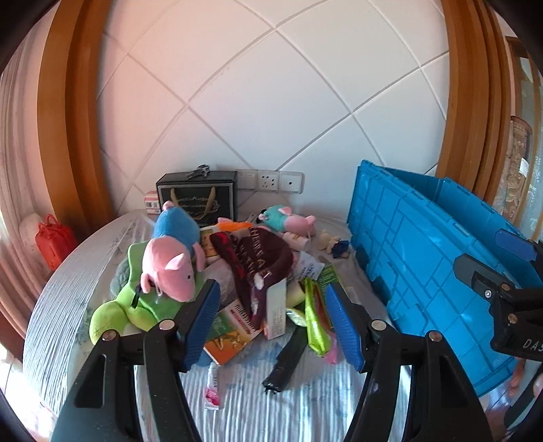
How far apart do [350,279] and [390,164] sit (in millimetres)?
512

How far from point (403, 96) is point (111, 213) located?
4.400 ft

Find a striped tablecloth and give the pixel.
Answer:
[272, 408]

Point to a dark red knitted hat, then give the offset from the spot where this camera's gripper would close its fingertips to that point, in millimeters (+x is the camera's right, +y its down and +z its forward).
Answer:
(261,262), offset (-14, 25, 246)

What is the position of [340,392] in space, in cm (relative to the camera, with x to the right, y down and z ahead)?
(12.4, 28.7, 27.0)

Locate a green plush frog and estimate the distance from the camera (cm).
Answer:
(136, 309), 28.5 cm

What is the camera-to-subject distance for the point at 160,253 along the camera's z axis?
0.28 m

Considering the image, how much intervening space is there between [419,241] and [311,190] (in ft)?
1.72

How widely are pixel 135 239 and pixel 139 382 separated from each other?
50.2cm

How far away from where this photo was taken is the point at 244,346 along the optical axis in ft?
1.17

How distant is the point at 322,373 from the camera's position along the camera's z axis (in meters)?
0.31

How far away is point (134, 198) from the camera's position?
779mm

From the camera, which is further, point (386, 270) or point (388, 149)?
point (388, 149)

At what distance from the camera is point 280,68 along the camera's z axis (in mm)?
540

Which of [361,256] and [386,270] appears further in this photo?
[361,256]

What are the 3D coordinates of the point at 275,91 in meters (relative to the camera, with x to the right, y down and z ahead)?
(0.020, -0.456, 0.585)

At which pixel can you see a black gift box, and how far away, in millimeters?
(199, 199), 638 millimeters

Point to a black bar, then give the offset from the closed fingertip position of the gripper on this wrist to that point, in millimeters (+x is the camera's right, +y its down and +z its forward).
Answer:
(288, 357), offset (35, 193, 191)

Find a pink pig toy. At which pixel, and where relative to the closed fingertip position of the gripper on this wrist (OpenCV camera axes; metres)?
(170,269), offset (-0.142, 0.022, 0.141)

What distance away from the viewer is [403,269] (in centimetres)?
32.4

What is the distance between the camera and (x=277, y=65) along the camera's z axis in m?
0.53

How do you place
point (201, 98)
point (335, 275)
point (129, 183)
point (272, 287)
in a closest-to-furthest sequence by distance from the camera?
point (272, 287) < point (335, 275) < point (201, 98) < point (129, 183)

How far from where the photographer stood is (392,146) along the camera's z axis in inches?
26.25
